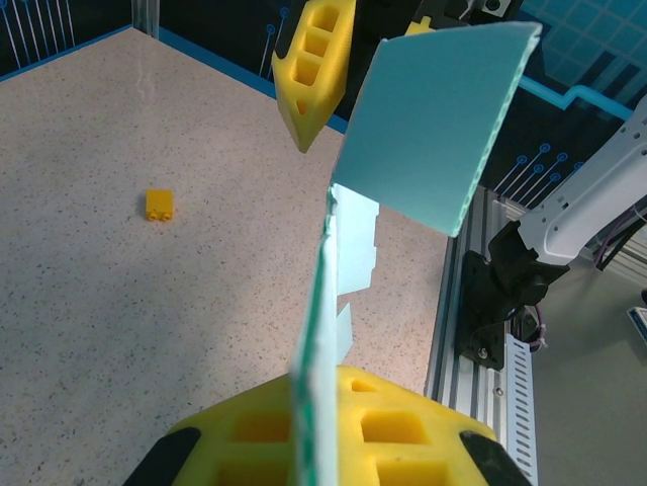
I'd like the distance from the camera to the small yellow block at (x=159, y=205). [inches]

19.5

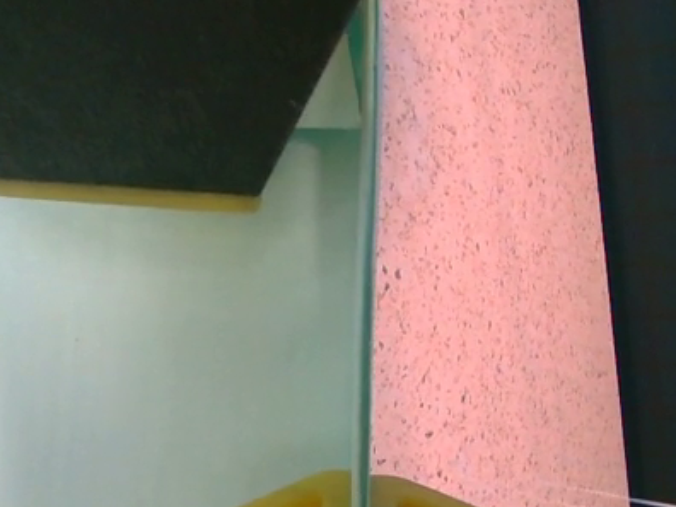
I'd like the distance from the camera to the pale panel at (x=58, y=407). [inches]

6.0

